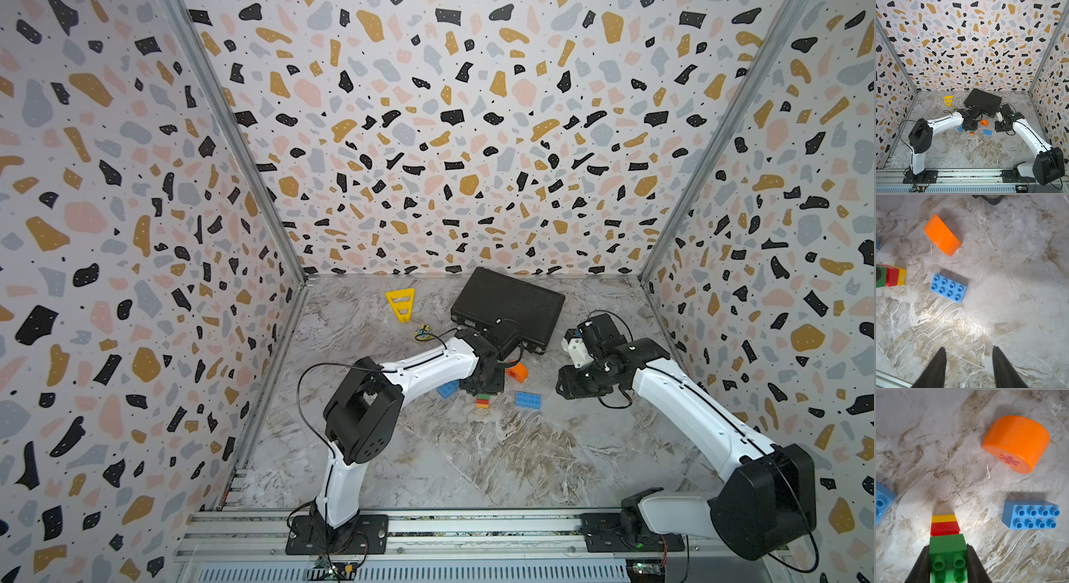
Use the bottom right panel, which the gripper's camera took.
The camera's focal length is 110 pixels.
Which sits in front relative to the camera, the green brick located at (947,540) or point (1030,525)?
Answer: the green brick located at (947,540)
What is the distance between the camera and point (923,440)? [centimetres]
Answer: approximately 11.9cm
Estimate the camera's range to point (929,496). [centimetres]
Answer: approximately 13.3cm
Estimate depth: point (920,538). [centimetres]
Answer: approximately 13.9cm
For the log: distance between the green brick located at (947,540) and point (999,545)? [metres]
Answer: approximately 0.115m
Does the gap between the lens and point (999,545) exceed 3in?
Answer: yes
